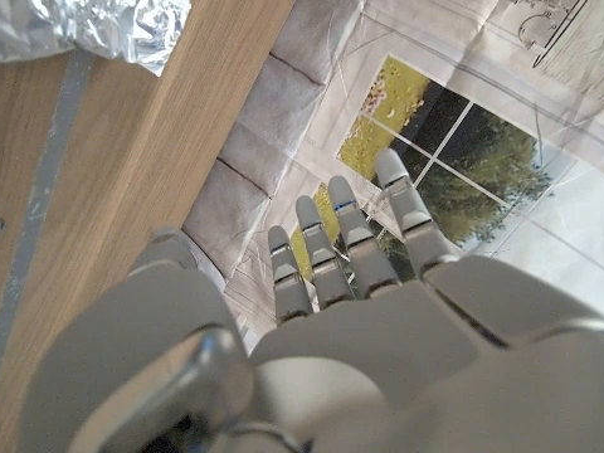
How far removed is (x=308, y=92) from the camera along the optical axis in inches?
17.27

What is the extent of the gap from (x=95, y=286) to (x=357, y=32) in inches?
20.00

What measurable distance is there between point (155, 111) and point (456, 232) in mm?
403

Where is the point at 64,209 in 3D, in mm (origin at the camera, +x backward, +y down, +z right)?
(-291, -16, -246)

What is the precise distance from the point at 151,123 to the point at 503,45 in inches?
16.57

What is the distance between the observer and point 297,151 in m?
0.462

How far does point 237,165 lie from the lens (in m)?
0.499

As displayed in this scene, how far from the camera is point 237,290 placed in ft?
1.834

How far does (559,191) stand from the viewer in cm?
33.0

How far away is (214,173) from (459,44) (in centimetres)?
40.9

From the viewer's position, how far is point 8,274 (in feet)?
0.908

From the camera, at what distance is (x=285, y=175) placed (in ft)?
1.559

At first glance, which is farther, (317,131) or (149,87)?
(317,131)

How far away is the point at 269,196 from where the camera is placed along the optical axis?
0.490m

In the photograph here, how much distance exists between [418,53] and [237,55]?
242 mm

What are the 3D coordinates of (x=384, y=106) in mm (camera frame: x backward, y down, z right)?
(-401, -156, 117)

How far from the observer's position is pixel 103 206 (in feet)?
1.102

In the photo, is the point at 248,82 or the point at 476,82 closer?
the point at 476,82

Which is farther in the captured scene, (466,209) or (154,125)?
(466,209)

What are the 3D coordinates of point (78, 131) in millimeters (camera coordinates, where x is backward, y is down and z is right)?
(-257, -79, -203)

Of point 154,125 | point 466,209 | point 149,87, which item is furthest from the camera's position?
point 466,209

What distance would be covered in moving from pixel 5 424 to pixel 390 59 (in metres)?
0.746

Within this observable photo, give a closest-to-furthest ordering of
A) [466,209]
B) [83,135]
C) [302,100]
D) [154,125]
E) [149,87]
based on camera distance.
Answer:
[83,135], [149,87], [154,125], [466,209], [302,100]
